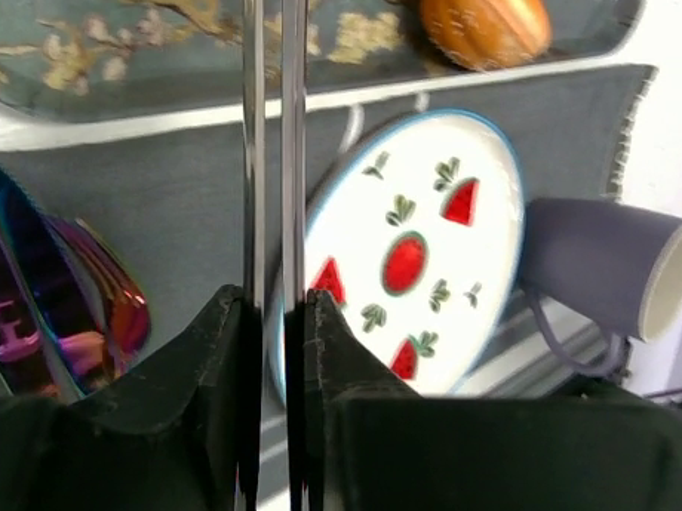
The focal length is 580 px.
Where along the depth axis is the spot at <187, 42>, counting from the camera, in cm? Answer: 21.4
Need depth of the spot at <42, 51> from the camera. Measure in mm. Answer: 182
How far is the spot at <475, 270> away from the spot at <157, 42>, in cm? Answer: 26.2
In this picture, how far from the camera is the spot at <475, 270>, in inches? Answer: 15.7
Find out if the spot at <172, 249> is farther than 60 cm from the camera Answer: No
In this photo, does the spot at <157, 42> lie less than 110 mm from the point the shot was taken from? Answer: No
